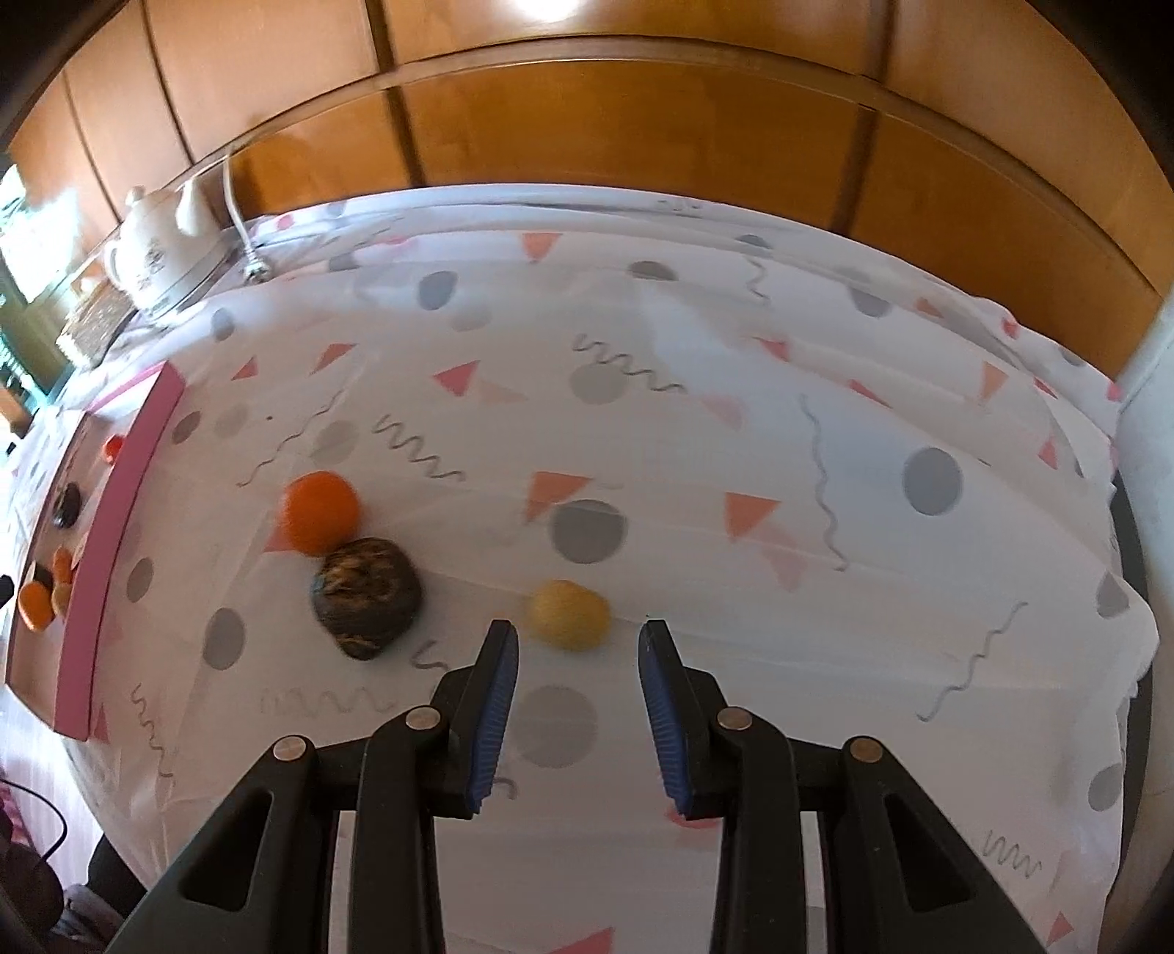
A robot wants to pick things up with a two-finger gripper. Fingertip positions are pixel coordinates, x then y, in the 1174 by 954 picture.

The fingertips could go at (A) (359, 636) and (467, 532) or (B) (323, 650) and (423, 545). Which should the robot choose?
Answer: B

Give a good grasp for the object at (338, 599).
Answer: [[325, 667], [418, 532]]

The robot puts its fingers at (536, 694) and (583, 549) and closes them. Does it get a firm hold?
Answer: Yes

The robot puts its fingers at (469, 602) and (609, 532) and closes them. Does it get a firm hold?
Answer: No

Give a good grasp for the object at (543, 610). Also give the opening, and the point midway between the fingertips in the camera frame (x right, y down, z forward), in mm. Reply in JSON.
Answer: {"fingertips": [[564, 679], [580, 567]], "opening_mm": 44, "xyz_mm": [-2, 40, 165]}

